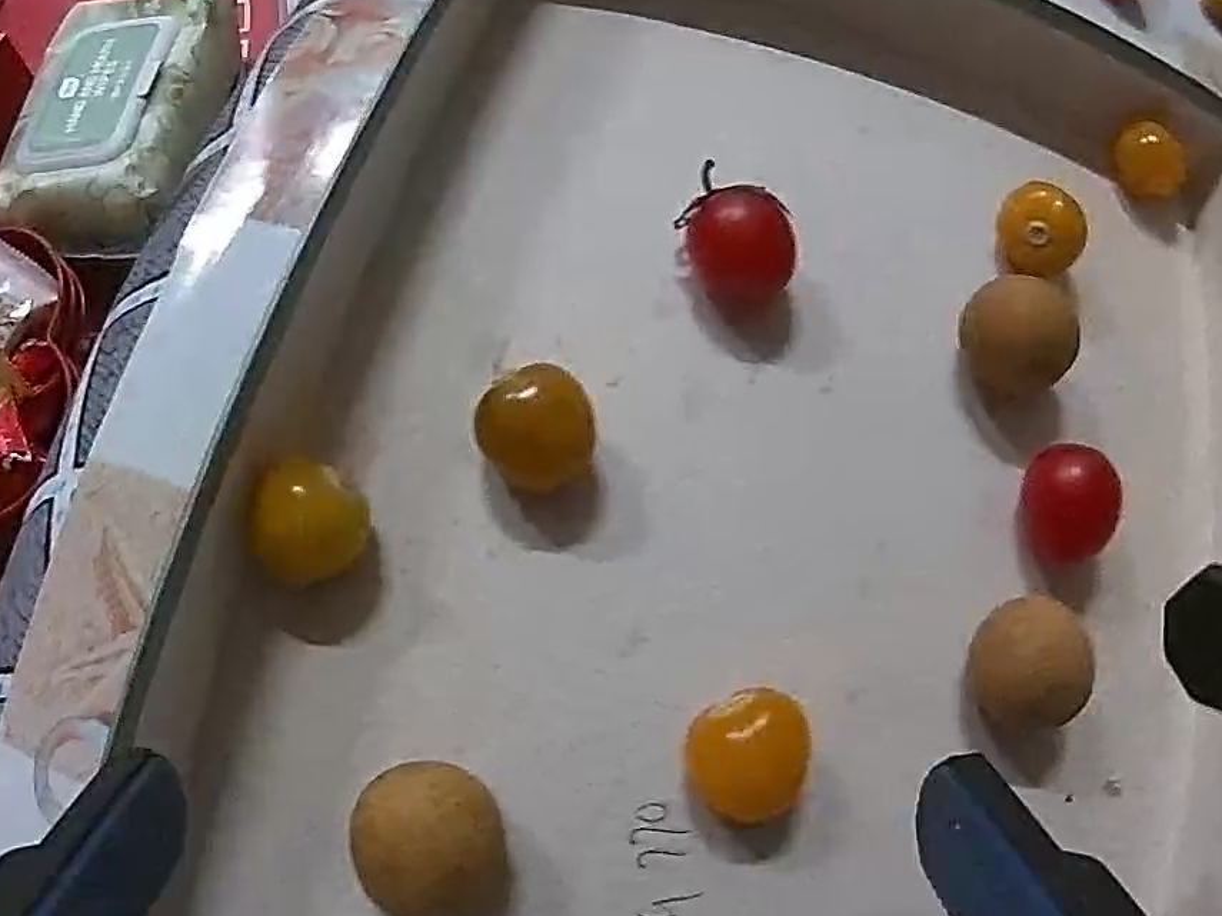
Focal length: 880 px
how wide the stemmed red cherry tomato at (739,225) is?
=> ~2.4 cm.
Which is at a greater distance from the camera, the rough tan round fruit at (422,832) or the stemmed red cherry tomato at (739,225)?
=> The stemmed red cherry tomato.
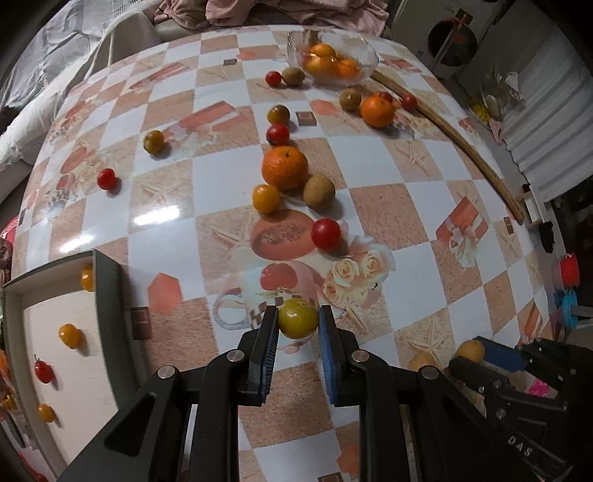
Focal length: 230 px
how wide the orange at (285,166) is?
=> ~3.5 cm.
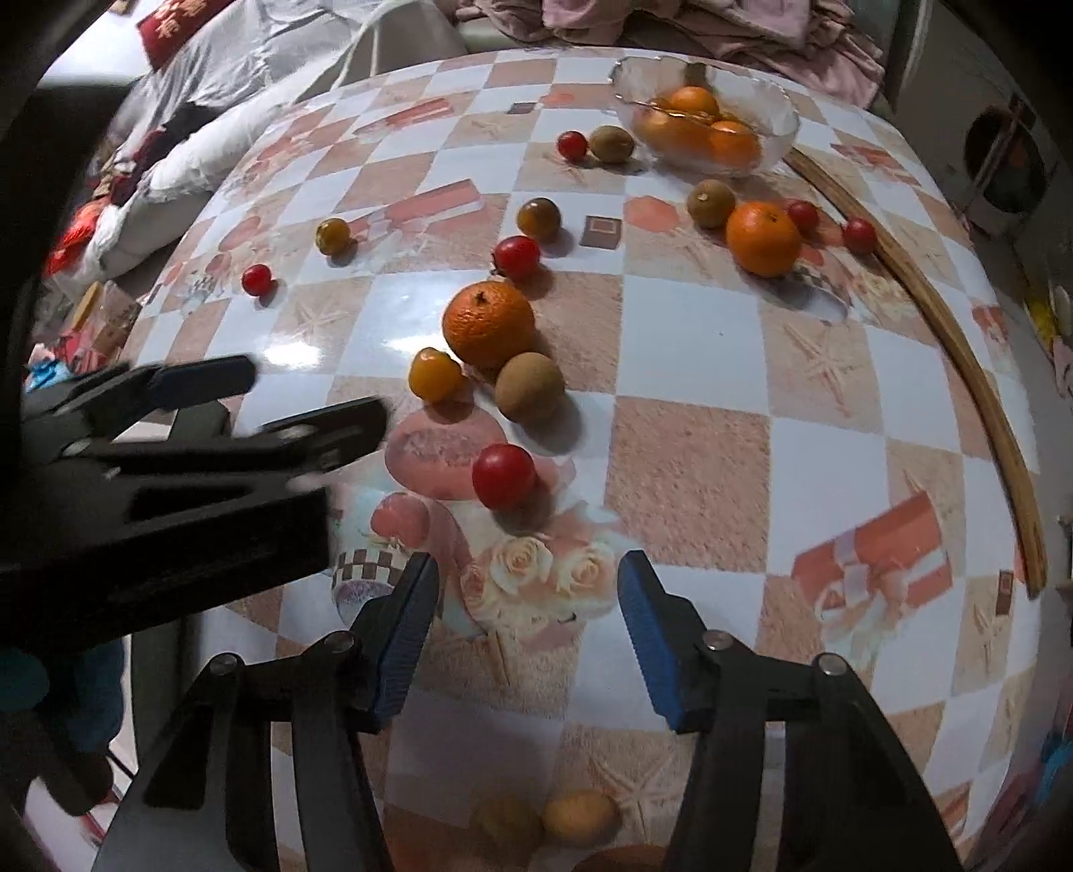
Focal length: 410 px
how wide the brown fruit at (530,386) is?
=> ~2.6 cm.
